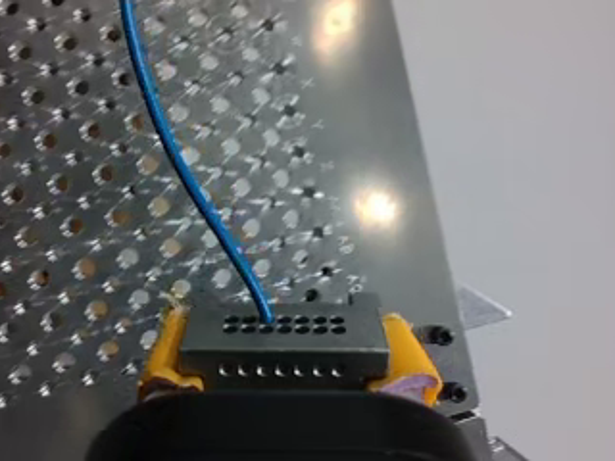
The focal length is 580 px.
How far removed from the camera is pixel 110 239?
10.27 inches

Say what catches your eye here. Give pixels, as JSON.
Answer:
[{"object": "dark grey connector", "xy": [281, 344]}]

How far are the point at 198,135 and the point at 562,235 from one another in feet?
0.629

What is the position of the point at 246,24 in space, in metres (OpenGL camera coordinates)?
(-0.028, 0.096, -0.272)

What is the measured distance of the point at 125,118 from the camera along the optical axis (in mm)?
261

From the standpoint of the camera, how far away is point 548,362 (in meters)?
0.308

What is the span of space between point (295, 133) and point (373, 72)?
4.9 cm

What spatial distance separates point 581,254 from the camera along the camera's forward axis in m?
0.310

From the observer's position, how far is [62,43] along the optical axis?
25.5 centimetres

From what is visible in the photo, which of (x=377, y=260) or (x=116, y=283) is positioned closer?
(x=116, y=283)

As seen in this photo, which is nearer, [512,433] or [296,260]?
[296,260]

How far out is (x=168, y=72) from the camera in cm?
26.5

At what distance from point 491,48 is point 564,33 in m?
0.041

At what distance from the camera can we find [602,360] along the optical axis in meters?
0.314

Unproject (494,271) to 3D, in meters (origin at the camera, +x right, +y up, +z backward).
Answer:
(0.096, -0.021, -0.302)

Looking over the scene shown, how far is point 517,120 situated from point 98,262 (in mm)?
217

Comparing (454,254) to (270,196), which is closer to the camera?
(270,196)

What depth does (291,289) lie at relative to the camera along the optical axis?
0.277 meters
